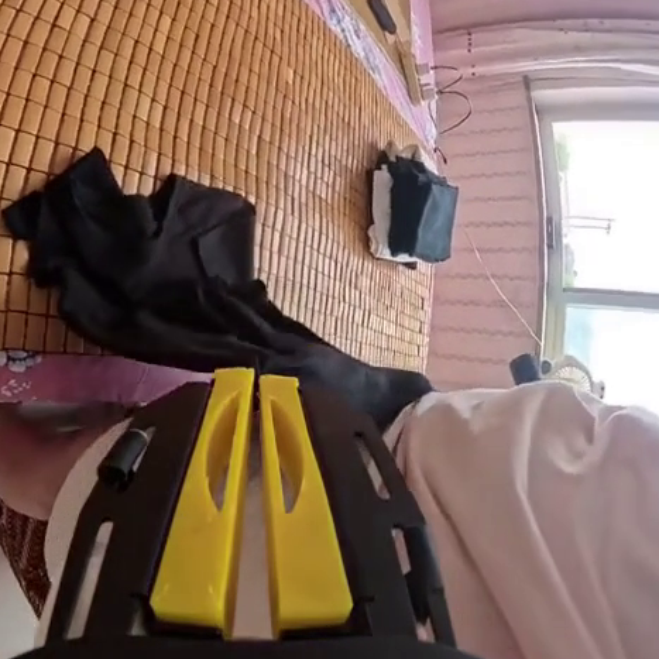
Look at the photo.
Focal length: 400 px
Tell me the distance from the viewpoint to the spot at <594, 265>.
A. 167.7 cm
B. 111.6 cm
A
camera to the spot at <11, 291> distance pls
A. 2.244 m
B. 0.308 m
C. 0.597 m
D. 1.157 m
B
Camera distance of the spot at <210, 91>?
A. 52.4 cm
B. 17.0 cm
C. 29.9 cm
A
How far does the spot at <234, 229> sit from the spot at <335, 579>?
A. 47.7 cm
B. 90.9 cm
A
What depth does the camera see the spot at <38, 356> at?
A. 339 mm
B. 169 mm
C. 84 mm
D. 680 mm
A
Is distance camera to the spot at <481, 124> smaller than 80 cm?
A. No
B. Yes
A
